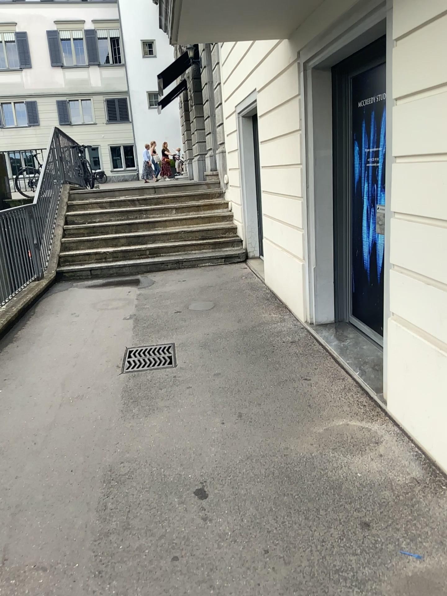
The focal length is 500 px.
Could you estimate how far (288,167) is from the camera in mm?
4488

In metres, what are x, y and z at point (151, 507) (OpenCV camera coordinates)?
(-0.31, 0.95, 2.17)

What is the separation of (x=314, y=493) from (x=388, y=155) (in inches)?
64.0

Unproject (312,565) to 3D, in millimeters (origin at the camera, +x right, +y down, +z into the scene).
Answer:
(323, 991, 1789)

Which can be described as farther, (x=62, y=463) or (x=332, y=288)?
(x=332, y=288)

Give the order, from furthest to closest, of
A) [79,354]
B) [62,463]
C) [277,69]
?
[277,69] → [79,354] → [62,463]

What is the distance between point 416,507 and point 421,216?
126 centimetres

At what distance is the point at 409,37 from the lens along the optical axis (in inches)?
86.3

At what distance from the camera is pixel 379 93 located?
10.9ft

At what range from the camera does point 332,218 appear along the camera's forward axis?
13.8 ft

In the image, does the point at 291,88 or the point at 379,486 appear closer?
the point at 379,486

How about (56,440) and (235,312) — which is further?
(235,312)

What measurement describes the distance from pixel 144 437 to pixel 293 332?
6.22 ft

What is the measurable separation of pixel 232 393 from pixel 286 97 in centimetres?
269

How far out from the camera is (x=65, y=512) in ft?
7.17

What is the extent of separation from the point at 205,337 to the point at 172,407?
1.28 metres

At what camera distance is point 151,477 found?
2.39 meters

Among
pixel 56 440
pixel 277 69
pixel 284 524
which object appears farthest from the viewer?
pixel 277 69

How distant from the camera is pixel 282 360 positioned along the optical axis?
3.69 meters

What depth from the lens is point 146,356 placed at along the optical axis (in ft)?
13.0

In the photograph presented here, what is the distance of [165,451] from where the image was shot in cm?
260

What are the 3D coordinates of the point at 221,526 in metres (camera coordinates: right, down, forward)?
(-0.01, 0.96, 2.03)

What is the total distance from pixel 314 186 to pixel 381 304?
3.81 ft
